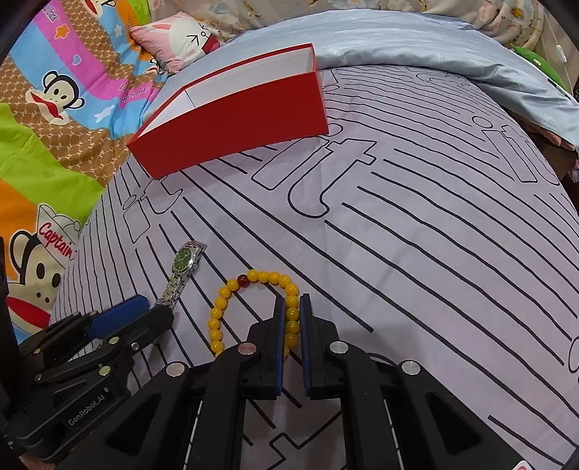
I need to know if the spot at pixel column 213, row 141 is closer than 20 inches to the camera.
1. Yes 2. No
1. Yes

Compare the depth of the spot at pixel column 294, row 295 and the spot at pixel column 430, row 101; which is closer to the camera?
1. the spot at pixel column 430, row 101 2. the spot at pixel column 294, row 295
2. the spot at pixel column 294, row 295

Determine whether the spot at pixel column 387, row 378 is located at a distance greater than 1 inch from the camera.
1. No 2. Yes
2. Yes

